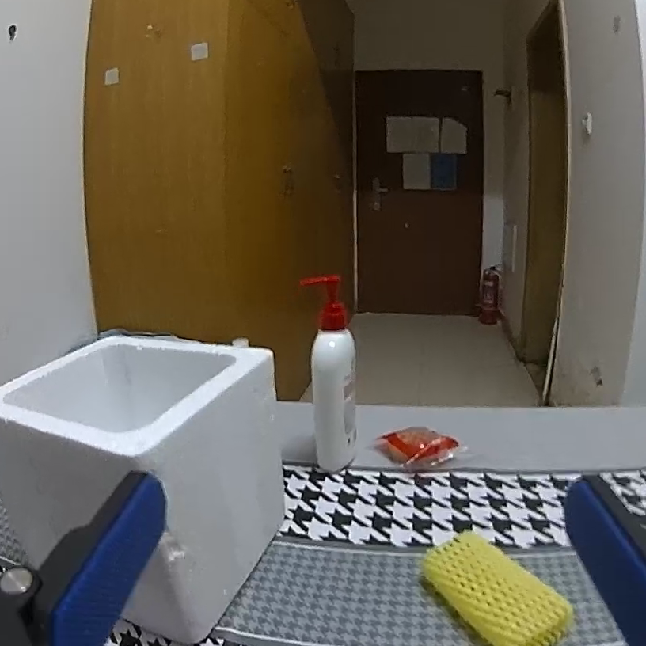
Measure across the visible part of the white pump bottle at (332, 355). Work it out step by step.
Actual span ≈ 19.9 cm
Opposite edges: (326, 275), (341, 470)
Span in the image = √((341 - 326)² + (470 - 275)²) = 196 px
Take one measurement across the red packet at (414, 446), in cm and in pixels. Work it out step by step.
Actual span ≈ 8.8 cm
Opposite edges: (378, 446), (458, 446)
Span in the image = 458 - 378 = 80 px
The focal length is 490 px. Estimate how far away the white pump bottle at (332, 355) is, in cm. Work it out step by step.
Distance = focal length · actual span / span in the image = 490 · 19.9 / 196 = 49.8 cm
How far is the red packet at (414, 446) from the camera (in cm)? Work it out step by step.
Distance = focal length · actual span / span in the image = 490 · 8.8 / 80 = 53.9 cm
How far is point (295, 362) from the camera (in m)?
2.35
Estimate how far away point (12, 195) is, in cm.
114.3
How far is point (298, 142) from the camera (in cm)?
218.7
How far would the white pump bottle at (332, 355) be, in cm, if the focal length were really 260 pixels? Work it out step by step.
Distance = focal length · actual span / span in the image = 260 · 19.9 / 196 = 26.4 cm
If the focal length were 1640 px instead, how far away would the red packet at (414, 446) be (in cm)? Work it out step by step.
Distance = focal length · actual span / span in the image = 1640 · 8.8 / 80 = 180.4 cm
